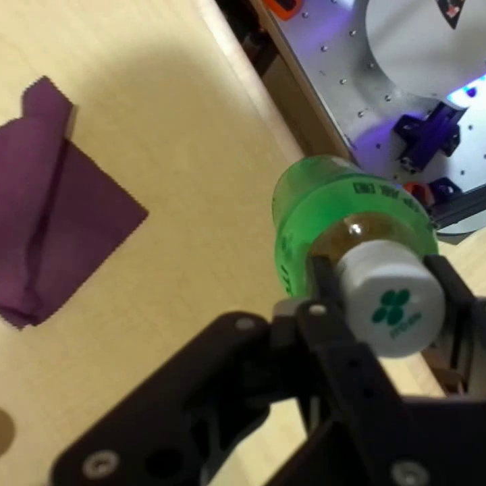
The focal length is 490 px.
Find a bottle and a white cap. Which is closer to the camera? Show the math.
Bottle: pixel (349, 218), depth ≈ 17.6 cm
White cap: pixel (391, 289), depth ≈ 14.3 cm
Depths: 14.3 < 17.6
Closer: white cap
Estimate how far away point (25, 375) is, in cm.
41.1
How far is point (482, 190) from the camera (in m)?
0.537
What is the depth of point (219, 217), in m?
0.466
